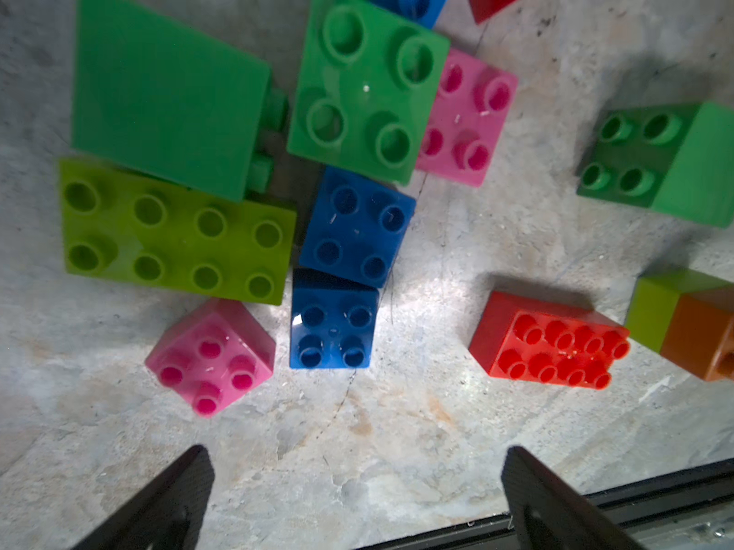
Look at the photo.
<question>Nudge the lime oblong brick at 149,232 a little leftward in the picture: are the pink toy at 477,90 and the lime oblong brick at 149,232 then further apart or closer together?</question>
<answer>further apart</answer>
<question>Tapping the pink toy at 477,90 on its left side as the camera sees it: will that move the pink toy at 477,90 away from the lime oblong brick at 149,232?</question>
<answer>yes</answer>
<question>Taking image rows numbered from the bottom, is the row of the pink toy at 477,90 minus the row of the lime oblong brick at 149,232 positive or negative?</question>
<answer>positive</answer>
